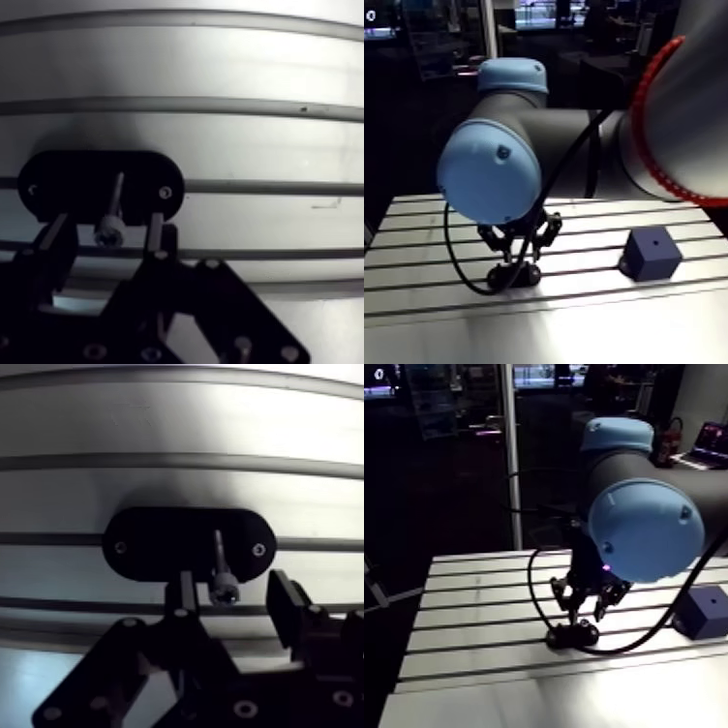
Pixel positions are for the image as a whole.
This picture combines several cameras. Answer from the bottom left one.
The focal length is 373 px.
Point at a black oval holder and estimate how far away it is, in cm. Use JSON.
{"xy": [155, 543], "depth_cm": 21.4}
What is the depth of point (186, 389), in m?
0.190
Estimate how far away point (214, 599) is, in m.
0.182
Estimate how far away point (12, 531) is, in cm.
22.6
